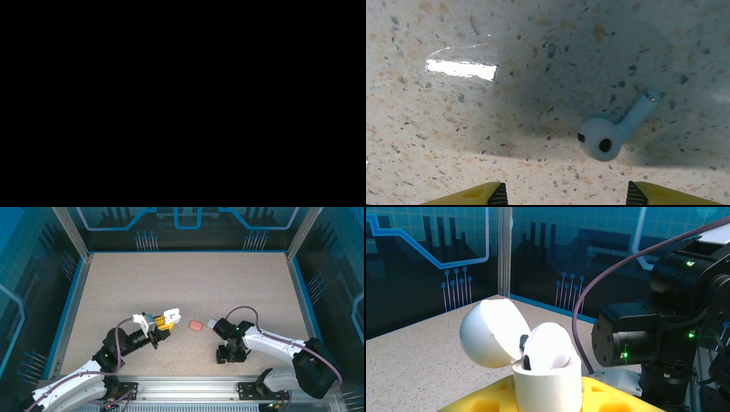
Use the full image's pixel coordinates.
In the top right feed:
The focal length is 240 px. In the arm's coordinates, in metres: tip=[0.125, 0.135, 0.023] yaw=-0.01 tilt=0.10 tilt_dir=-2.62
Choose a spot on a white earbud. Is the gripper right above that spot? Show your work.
White earbud: pixel (606, 138)
Where the gripper would land: (569, 165)
Offset right in the picture ≈ 0.015 m
Offset up in the picture ≈ 0.022 m
Picture right, in the arm's axes = (cos(yaw), sin(yaw)) = (cos(-0.01), sin(-0.01)) = (1.000, -0.010)
Picture up, in the arm's axes = (-sin(yaw), cos(yaw)) = (0.010, 1.000)
Move = offset right × picture right + offset up × picture up = 0.015 × (1.000, -0.010) + 0.022 × (0.010, 1.000) = (0.015, 0.022) m
New position = tip + move = (0.125, 0.135) + (0.015, 0.022) = (0.140, 0.157) m
Length of the move = √(0.015² + 0.022²) = 0.027 m
Lined up (within 0.02 m)? 0.027 ≥ 0.02, so no
